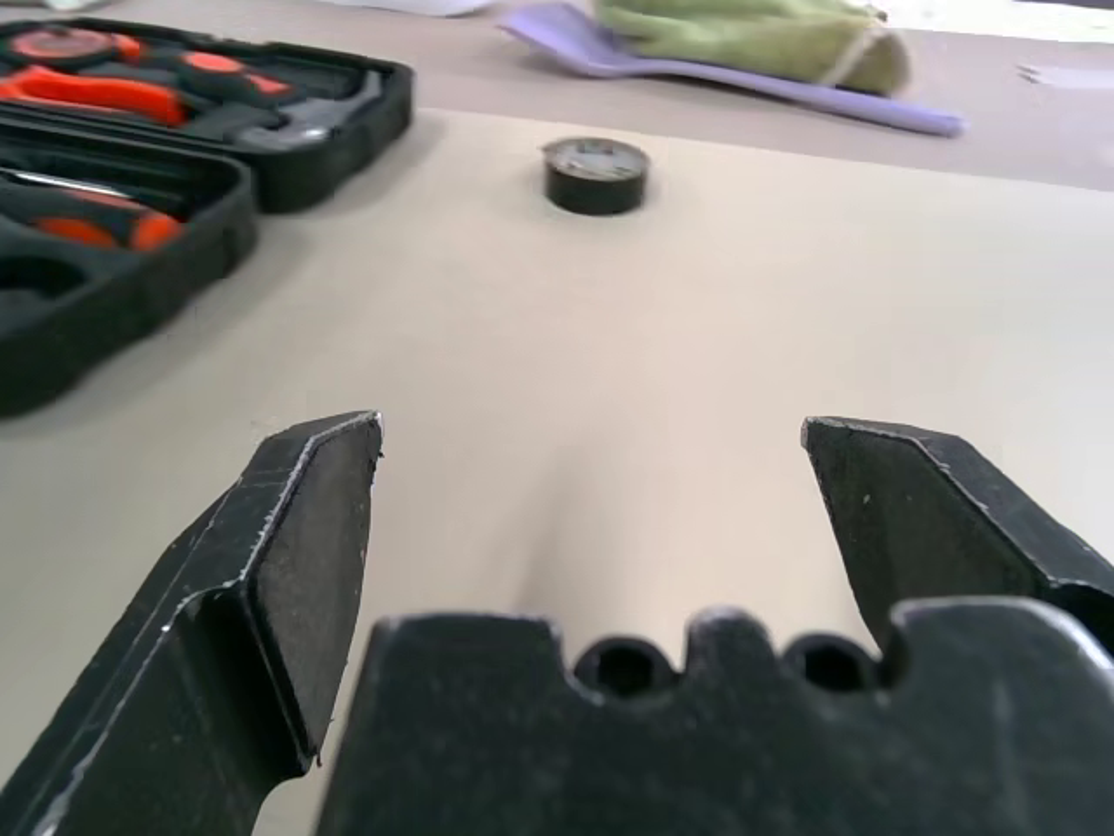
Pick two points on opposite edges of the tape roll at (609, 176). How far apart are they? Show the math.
True span ≈ 4.7 cm
Opposite edges: (545, 176), (648, 176)
Apparent span = 648 − 545 = 103 px
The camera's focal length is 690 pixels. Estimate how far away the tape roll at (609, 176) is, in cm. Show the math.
Depth = focal length × true span / apparent span = 690 × 4.7 / 103 = 31.5 cm
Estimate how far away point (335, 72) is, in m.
0.361
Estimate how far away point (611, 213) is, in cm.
30.6
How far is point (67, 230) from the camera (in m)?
0.229
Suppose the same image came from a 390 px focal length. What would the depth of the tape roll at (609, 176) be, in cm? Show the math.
Depth = focal length × true span / apparent span = 390 × 4.7 / 103 = 17.8 cm
